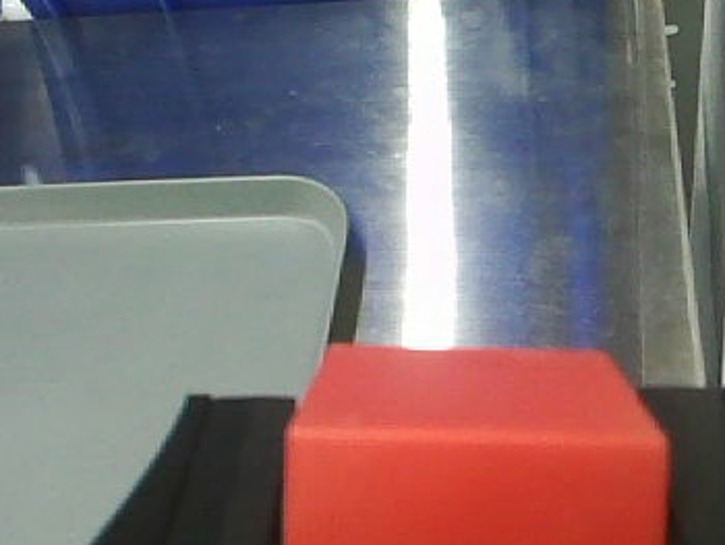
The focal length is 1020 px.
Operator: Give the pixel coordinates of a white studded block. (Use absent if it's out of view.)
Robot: absent
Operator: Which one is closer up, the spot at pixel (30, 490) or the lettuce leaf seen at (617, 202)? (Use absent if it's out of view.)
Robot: absent
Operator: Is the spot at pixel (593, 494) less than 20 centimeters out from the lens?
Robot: yep
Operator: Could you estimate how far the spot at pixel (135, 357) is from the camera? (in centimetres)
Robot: Roughly 39.5 centimeters.
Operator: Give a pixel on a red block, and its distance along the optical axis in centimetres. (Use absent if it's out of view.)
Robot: (467, 537), 8.8 centimeters
